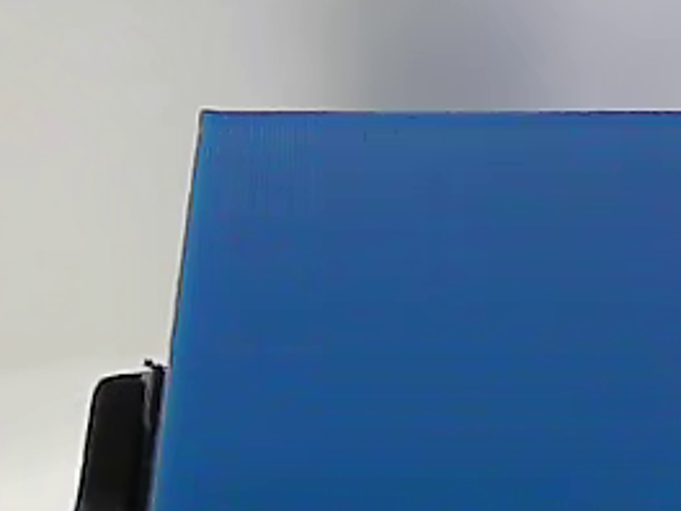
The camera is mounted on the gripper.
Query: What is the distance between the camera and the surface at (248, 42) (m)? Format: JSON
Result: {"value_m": 0.18}
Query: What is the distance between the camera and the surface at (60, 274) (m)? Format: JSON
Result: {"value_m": 0.19}
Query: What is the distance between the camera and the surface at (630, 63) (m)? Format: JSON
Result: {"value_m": 0.19}
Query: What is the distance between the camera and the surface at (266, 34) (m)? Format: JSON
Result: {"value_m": 0.18}
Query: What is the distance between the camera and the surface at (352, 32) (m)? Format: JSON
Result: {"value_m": 0.18}
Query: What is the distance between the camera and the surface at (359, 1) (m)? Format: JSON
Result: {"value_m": 0.18}
